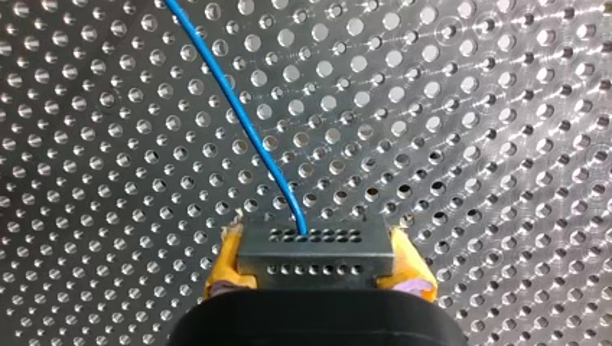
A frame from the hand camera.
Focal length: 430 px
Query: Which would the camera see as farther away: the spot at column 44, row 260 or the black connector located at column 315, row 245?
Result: the spot at column 44, row 260
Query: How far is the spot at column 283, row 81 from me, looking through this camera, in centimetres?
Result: 26.0 centimetres
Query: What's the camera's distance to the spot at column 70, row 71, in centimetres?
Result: 27.8 centimetres
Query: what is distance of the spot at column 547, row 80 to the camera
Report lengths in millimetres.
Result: 242 millimetres
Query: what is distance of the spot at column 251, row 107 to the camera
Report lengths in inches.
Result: 10.5 inches
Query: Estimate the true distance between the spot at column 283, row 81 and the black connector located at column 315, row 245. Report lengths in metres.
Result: 0.163 metres
